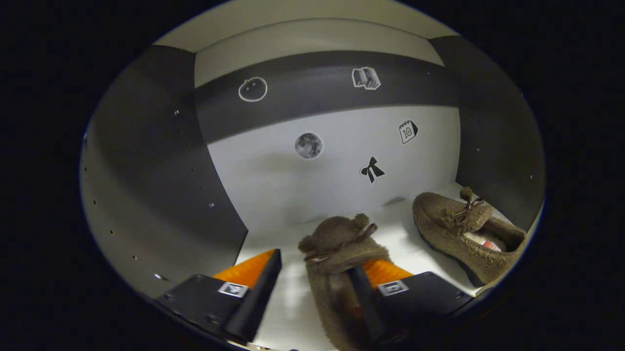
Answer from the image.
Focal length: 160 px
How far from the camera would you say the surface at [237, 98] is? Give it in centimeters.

16.7cm.

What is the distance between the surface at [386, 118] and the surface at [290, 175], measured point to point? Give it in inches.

6.6in.

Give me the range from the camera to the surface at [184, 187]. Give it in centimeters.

14.3cm.

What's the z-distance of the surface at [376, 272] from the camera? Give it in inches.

3.3in.

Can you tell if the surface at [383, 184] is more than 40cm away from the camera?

No.

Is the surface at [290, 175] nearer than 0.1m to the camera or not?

No.

